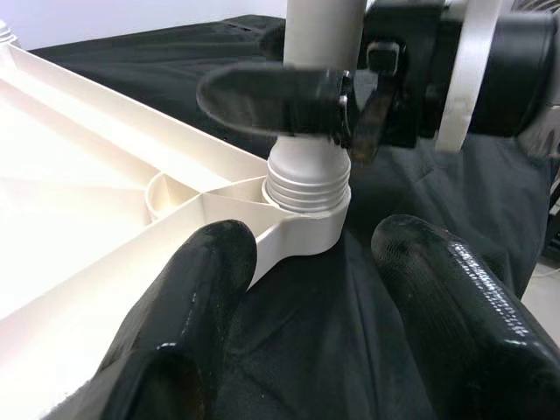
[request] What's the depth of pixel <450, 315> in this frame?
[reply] 6.3 cm
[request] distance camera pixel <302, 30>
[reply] 14.7 cm
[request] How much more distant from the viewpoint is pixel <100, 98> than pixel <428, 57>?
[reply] 17.1 cm
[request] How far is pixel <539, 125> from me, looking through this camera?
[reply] 12.7 cm
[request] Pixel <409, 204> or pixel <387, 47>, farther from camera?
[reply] Pixel <409, 204>
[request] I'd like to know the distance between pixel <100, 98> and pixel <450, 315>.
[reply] 31.6 cm
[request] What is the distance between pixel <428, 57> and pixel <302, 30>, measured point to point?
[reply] 5.2 cm
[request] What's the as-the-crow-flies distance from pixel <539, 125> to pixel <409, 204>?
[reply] 13.8 cm
